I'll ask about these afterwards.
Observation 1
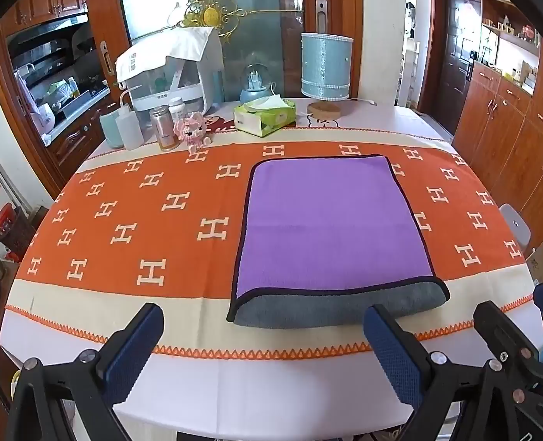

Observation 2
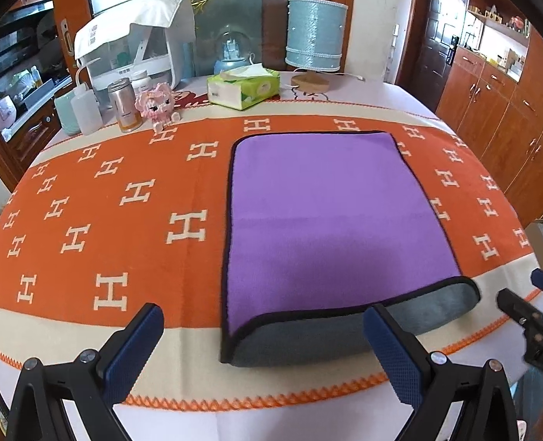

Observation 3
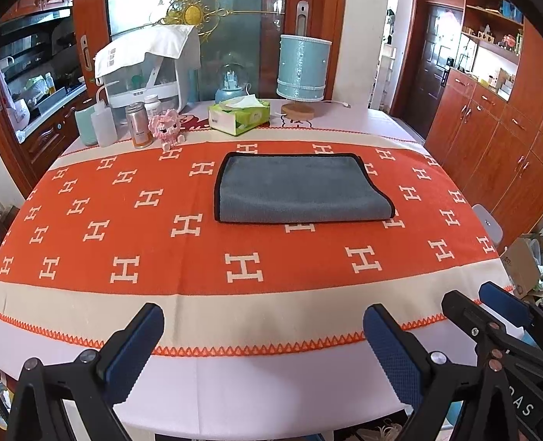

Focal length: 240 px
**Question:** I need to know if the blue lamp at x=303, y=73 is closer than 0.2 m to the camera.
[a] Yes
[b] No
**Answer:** b

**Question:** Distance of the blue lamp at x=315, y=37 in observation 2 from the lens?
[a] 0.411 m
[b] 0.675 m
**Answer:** a

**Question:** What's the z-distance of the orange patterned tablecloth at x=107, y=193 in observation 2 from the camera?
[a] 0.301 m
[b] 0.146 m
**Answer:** a

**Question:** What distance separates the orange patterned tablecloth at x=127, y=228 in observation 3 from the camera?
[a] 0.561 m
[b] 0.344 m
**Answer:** b

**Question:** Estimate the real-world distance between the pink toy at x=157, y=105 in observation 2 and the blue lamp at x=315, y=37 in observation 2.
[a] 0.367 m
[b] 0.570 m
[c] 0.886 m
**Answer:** a

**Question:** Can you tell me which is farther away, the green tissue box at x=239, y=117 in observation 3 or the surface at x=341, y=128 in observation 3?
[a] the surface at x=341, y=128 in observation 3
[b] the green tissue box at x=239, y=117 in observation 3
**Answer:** a

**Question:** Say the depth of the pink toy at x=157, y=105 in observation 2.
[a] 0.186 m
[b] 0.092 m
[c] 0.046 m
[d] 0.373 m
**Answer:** d

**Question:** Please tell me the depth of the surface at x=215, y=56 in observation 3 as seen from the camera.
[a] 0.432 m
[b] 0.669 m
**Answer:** b

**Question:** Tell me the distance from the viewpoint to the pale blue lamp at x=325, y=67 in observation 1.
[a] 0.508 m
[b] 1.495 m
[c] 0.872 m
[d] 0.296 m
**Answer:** a

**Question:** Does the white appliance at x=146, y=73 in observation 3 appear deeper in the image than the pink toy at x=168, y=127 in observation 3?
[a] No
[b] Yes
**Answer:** b

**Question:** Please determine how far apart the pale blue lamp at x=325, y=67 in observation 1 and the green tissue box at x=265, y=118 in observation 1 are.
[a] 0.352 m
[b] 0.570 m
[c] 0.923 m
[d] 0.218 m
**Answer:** d

